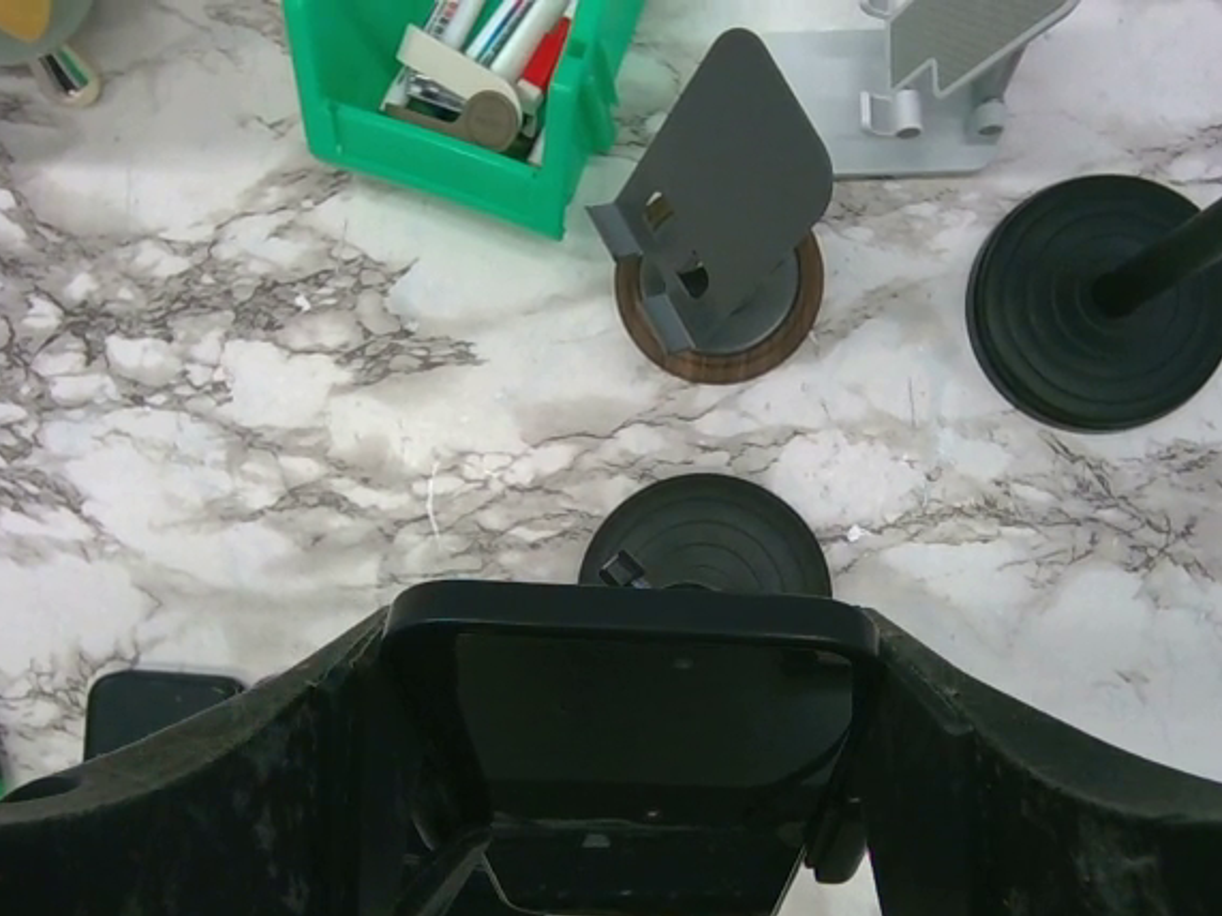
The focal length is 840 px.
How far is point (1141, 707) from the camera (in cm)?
36.8
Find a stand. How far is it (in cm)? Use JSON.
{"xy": [1101, 304], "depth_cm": 35.3}
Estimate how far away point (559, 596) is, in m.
0.11
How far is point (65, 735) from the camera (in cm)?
39.9
